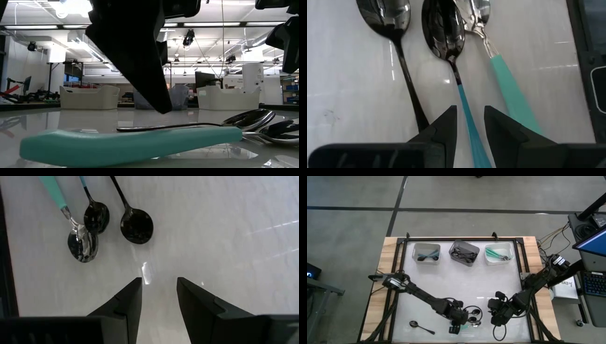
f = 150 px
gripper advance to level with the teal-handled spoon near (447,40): 22 mm.
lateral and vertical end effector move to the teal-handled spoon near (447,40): 18 mm left; 49 mm up.
